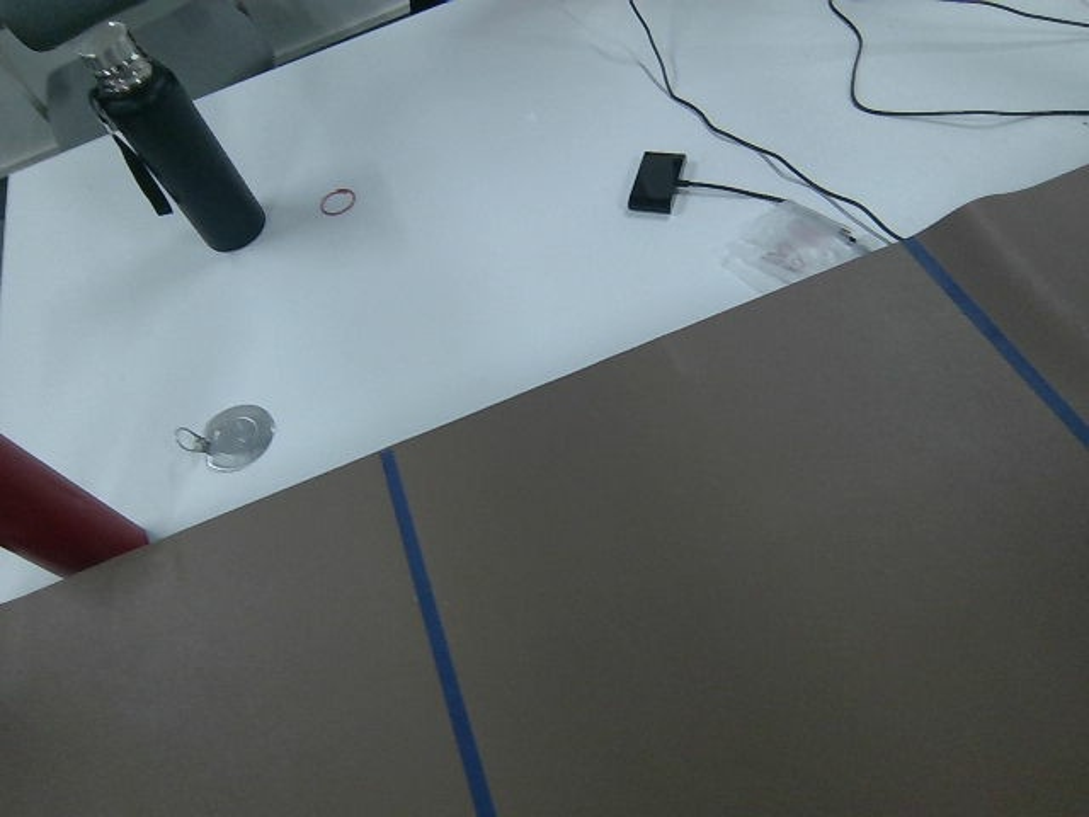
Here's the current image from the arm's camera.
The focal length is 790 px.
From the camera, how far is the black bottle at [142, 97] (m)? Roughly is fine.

0.70

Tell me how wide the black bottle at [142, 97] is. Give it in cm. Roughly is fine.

7

